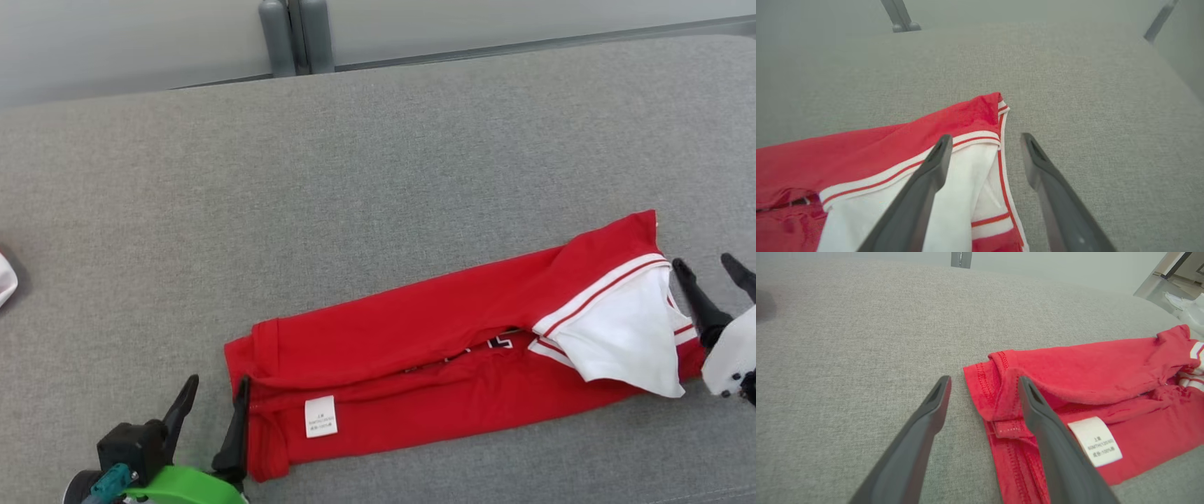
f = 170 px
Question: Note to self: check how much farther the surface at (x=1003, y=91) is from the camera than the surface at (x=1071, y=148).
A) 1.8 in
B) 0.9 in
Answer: A

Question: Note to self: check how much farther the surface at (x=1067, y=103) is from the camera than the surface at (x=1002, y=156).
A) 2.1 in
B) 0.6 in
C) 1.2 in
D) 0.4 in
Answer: C

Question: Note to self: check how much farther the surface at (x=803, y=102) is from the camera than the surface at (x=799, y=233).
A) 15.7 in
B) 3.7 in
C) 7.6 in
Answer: B

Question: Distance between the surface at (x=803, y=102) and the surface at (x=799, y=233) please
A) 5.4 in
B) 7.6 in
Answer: B

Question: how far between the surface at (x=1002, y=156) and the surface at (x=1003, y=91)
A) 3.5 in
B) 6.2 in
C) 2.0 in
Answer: A

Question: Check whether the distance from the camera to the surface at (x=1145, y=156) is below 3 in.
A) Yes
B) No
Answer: B

